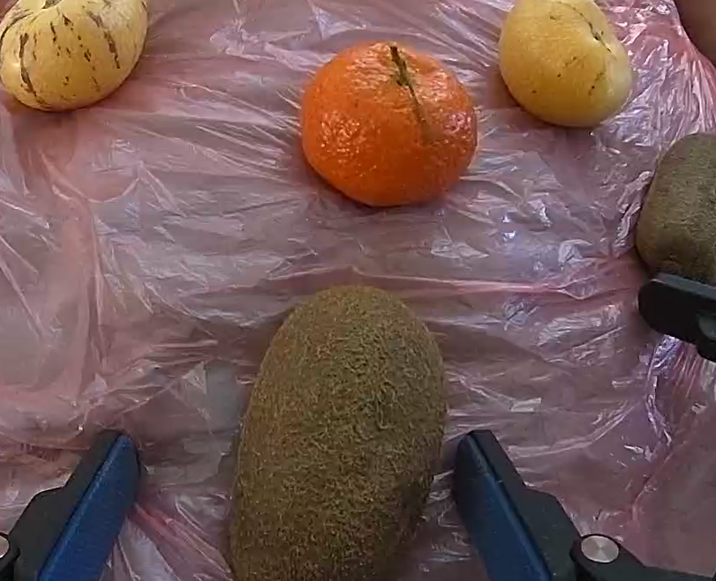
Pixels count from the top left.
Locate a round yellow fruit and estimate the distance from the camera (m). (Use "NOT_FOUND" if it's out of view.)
(565, 54), 0.156 m
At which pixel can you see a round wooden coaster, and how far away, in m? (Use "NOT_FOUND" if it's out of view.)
NOT_FOUND
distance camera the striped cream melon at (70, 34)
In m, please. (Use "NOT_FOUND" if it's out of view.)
0.130 m
